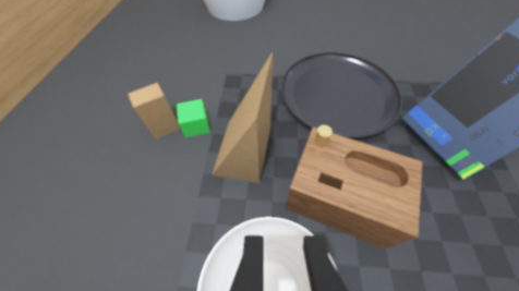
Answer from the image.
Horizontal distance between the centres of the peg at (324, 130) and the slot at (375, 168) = 60 mm
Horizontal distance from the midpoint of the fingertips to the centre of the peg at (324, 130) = 126 mm
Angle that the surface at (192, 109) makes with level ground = 0°
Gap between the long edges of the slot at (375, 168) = 27 mm
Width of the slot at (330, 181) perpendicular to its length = 11 mm
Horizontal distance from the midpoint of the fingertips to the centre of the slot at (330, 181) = 88 mm
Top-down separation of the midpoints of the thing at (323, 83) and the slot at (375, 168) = 161 mm
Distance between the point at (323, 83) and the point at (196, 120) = 215 mm
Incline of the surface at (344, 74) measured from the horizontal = 0°
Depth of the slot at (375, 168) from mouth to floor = 15 mm
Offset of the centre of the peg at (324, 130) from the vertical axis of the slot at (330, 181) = 46 mm
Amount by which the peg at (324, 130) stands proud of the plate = 19 mm
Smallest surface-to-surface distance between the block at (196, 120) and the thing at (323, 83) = 118 mm
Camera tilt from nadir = 32°
